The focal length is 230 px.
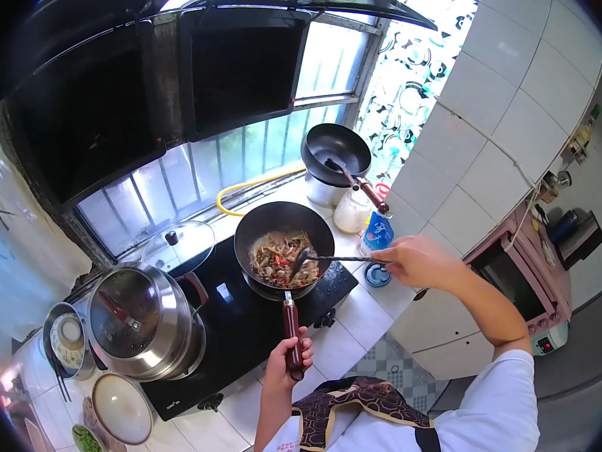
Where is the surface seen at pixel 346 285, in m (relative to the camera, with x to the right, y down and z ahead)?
(0.131, 0.173, 0.648)

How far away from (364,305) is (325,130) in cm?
65.9

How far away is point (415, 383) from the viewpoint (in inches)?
41.50

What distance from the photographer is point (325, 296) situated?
0.625m

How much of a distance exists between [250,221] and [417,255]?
439mm

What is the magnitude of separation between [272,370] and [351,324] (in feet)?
1.136

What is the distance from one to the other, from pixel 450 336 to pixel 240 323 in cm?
108.8

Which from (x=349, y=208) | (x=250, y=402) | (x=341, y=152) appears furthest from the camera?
(x=341, y=152)

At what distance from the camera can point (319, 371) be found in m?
0.546

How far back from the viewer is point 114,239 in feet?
1.914

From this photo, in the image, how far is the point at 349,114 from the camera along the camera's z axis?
0.904 metres

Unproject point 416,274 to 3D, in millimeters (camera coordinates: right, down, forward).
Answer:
(163, 69, 291)

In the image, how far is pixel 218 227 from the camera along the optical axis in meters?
0.771

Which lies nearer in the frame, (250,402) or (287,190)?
(250,402)

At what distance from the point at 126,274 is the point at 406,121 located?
95.6cm

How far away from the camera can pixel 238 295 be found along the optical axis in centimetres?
114.5

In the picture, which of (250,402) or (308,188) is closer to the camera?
(250,402)

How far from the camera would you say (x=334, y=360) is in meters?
0.567

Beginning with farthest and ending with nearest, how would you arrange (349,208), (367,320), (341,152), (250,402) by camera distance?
(341,152), (349,208), (367,320), (250,402)

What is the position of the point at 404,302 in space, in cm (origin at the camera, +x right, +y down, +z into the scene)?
(35.1, 26.0, 70.2)

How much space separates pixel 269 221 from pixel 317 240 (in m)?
0.151

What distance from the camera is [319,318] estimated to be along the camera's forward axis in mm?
598
